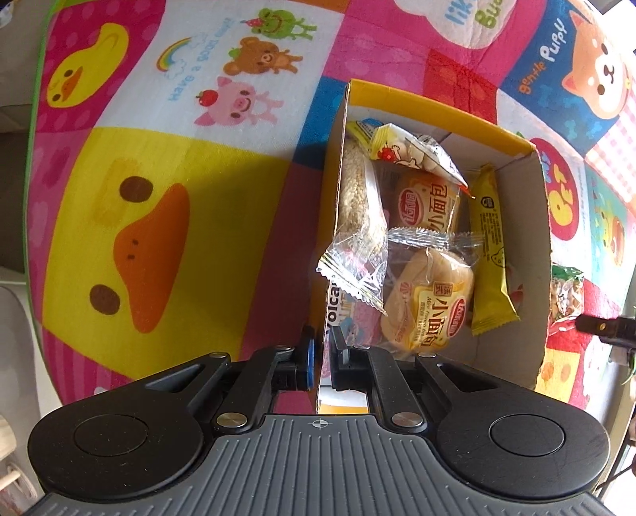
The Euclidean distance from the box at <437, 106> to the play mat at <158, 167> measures eight inches.
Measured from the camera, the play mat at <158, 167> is eight inches away.
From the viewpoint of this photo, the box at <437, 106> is six inches away.
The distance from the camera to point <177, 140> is eight inches.
